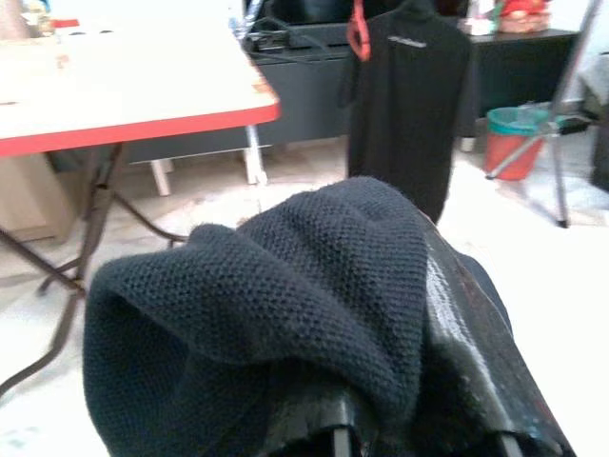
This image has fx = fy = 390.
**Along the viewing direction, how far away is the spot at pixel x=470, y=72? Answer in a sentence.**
Relative to the camera, the spot at pixel x=470, y=72 sits at a depth of 39.4 inches.

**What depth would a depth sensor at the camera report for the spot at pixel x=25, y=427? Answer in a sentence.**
In this image, the depth of the spot at pixel x=25, y=427 is roughly 33.8 inches.

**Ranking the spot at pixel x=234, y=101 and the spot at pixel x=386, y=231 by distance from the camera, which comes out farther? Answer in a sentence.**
Checking the spot at pixel x=234, y=101 against the spot at pixel x=386, y=231, the farther from the camera turns out to be the spot at pixel x=234, y=101.

